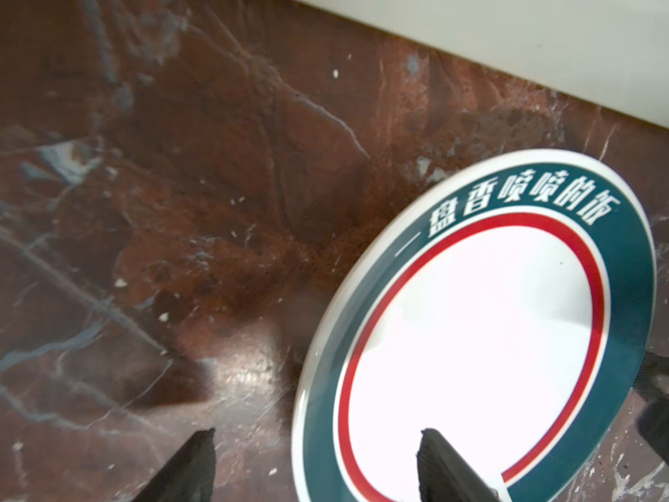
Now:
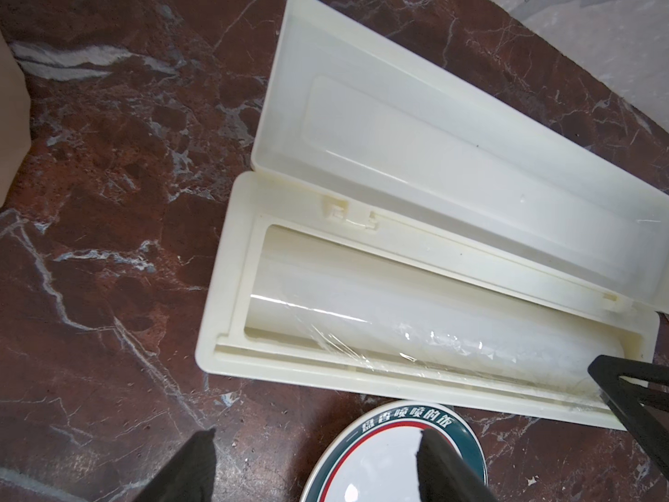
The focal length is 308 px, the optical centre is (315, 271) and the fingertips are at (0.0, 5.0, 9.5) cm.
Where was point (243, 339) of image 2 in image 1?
out of view
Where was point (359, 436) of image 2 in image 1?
[421, 249]
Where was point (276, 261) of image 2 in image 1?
out of view
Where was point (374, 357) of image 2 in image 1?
out of view
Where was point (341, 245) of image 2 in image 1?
out of view
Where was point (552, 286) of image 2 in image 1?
out of view
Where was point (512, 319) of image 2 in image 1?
out of view
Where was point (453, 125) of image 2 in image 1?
out of view
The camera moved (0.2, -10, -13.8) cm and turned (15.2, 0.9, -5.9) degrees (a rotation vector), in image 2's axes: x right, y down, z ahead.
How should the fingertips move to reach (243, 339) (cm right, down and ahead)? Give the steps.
In image 1: out of view, so can't triangulate
Estimated depth ≈ 14.4 cm
Right of the camera ≈ -3.4 cm
Down from the camera ≈ 2.9 cm
Offset = (right, down, depth) − fingertips = (-3.4, 2.9, 14.4) − (0.0, 5.0, 9.5) = (-3.4, -2.1, 4.9) cm
Between the fingers? no
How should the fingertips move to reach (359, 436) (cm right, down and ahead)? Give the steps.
In image 1: (421, 249)
Lens distortion: small, but non-square pixels can throw off triangulation
Estimated depth ≈ 24.6 cm
Right of the camera ≈ 3.6 cm
Down from the camera ≈ 12.3 cm
Offset = (right, down, depth) − fingertips = (3.6, 12.3, 24.6) − (0.0, 5.0, 9.5) = (3.6, 7.3, 15.1) cm
Between the fingers? no
